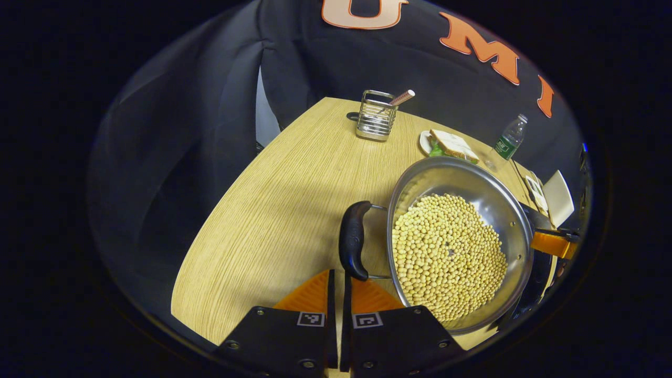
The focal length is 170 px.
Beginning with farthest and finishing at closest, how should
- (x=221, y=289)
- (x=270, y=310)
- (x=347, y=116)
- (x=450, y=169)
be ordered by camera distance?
(x=347, y=116), (x=450, y=169), (x=221, y=289), (x=270, y=310)

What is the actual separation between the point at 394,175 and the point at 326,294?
24.7 cm

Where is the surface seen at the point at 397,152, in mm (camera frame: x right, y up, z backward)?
(131, 92, -330)

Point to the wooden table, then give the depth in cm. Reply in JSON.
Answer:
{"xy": [283, 210], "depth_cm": 22.5}

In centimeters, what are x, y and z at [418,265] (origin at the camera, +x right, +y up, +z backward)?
(10.3, -10.6, -17.0)

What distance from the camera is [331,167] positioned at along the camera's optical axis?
0.941 ft

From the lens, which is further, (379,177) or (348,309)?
(379,177)

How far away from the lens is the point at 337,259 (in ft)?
0.606

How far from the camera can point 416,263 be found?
0.172 m

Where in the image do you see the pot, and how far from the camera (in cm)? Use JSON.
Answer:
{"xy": [457, 246], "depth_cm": 18.6}

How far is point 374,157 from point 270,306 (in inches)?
12.72

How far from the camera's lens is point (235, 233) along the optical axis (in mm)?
192

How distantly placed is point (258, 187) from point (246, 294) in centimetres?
18.4

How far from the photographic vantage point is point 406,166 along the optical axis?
0.995 ft

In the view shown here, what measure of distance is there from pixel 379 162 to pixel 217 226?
1.003 feet

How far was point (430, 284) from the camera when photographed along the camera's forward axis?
0.499 feet

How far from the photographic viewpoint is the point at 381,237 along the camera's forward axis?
0.207 m

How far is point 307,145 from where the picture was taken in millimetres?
326

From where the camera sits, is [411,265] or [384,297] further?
[411,265]
